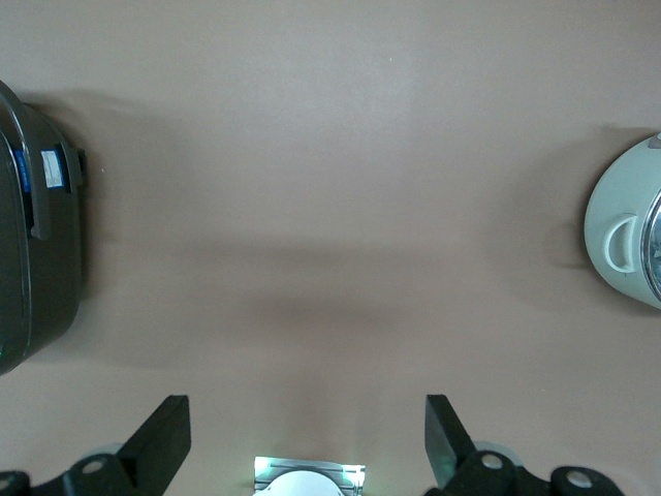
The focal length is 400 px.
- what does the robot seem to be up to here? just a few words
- maybe reaching for kitchen items
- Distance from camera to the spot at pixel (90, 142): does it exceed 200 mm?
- yes
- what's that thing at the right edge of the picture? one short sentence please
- it looks like a pale mint pot with a small side handle.
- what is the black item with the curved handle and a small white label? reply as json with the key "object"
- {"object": "black bin or case, partly out of view"}
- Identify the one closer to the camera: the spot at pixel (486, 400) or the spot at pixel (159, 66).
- Looks like the spot at pixel (159, 66).
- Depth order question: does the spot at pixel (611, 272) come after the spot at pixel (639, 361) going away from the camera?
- no
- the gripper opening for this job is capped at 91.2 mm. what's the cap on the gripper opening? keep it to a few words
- 91.2 mm
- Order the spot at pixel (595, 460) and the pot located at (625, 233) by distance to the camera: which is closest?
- Looks like the pot located at (625, 233).
